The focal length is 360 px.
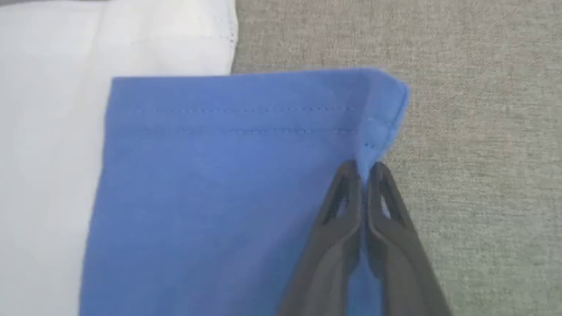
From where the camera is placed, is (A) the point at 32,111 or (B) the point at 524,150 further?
(A) the point at 32,111

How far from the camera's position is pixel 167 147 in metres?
0.13

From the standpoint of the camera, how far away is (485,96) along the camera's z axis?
0.11m

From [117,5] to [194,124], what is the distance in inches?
2.37

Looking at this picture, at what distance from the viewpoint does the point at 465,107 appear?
0.374ft

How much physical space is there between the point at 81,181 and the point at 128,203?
18mm

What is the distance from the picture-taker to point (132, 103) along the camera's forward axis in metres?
0.14

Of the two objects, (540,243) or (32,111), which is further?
(32,111)

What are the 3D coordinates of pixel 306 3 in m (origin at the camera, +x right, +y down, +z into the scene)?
(0.010, -0.060, 0.135)

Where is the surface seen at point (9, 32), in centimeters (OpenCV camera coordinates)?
(-10.2, -4.8, 15.0)

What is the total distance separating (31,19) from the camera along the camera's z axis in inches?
5.91

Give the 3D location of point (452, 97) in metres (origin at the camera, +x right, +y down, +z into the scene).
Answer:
(0.060, -0.021, 0.116)

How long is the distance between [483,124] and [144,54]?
0.12m

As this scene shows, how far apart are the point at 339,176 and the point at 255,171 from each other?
0.112ft

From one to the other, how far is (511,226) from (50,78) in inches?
6.57

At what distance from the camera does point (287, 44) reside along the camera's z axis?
0.430 feet

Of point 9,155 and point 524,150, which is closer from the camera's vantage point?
point 524,150

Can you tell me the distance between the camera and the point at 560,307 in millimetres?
96

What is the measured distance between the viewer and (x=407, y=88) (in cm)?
11.6

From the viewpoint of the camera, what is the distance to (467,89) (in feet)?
0.38

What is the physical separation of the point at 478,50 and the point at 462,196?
0.06m
